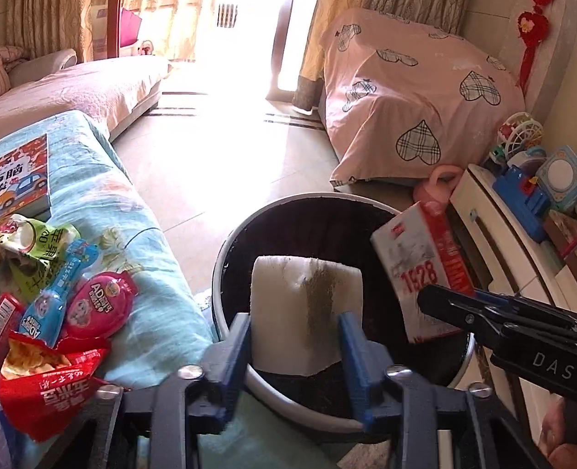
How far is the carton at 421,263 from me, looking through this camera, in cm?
Depth: 16.9 centimeters.
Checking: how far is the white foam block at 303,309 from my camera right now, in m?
Around 0.099 meters.
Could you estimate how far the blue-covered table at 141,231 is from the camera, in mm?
It's about 225 millimeters away.
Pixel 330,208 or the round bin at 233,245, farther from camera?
That would be pixel 330,208.
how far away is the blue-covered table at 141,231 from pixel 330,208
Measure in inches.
~6.9 inches
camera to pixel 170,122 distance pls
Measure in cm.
153.7 centimeters or so.
